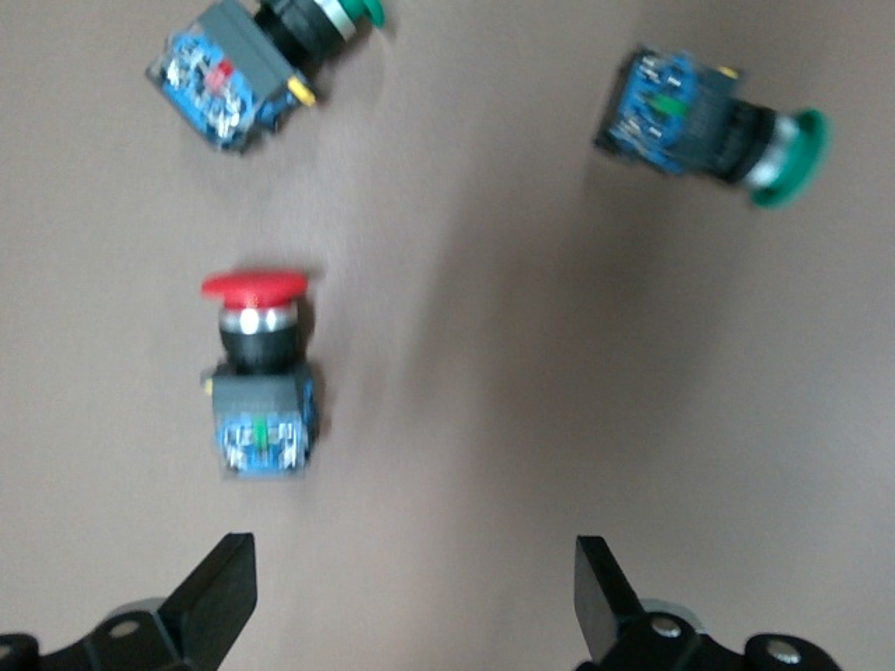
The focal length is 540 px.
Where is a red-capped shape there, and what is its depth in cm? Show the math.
Position in the image: (246, 290)
Edge pixels: (202, 290), (305, 290)
Size in the image = 305 - 202 = 103 px
Real size ≈ 3.7 cm
Depth = focal length · real size / size in the image = 540 · 3.7 / 103 = 19.4 cm
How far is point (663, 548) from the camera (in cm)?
25.8
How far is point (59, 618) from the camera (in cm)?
24.5
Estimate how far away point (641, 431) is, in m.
0.246
